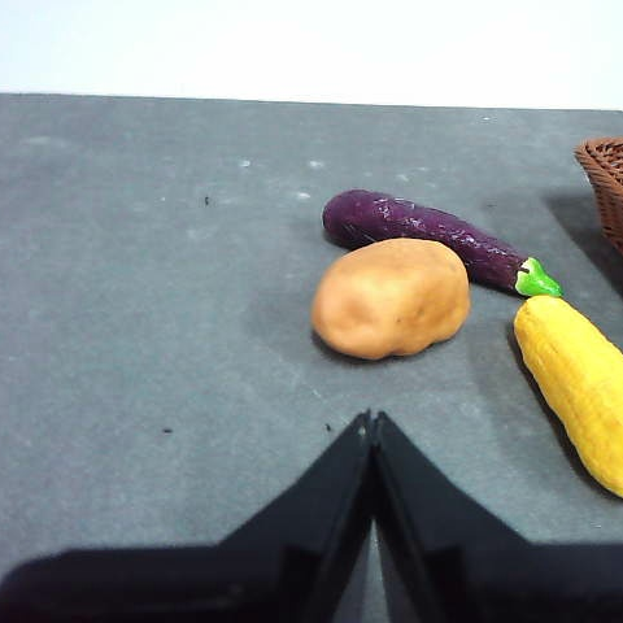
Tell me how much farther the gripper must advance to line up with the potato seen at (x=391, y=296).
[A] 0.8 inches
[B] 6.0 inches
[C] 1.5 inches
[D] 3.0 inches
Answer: B
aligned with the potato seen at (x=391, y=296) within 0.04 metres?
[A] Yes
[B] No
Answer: A
